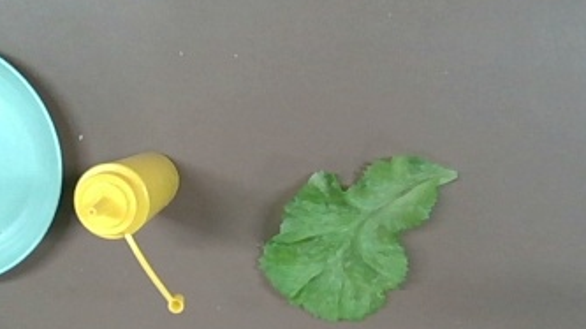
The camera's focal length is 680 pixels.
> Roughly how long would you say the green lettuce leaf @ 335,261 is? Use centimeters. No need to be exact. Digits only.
14
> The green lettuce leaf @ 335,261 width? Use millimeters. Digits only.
100
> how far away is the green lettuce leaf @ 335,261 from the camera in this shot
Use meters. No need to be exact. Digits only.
0.56
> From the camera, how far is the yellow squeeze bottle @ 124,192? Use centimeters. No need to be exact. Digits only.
41
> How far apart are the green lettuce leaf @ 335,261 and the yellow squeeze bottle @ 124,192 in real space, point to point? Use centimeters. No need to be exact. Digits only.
21
